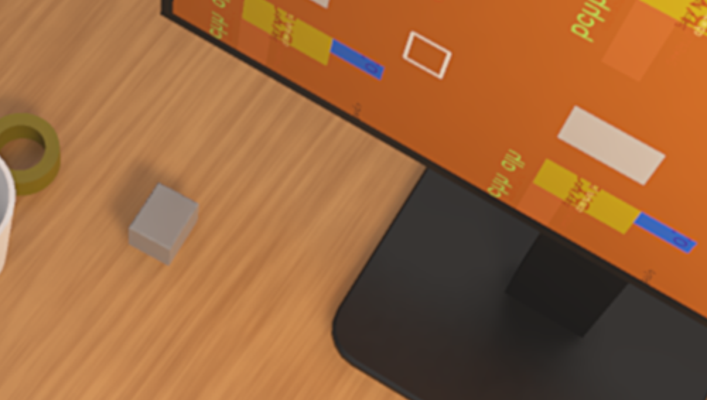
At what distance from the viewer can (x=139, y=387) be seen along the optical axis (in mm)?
864

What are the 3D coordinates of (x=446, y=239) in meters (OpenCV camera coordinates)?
(0.058, 0.025, 0.921)

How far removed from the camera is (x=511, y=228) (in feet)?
3.053

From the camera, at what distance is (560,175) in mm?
747

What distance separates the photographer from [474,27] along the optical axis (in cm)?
68.1

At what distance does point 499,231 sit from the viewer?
92.9 centimetres

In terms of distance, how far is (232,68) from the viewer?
0.963m

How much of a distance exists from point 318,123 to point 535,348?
202 millimetres

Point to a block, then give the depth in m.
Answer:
(163, 224), 0.880 m

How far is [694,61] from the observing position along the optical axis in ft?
2.031

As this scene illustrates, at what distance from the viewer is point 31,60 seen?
0.945m

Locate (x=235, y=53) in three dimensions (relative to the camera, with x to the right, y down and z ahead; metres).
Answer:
(-0.067, -0.084, 0.821)

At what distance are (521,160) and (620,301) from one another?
20.1cm
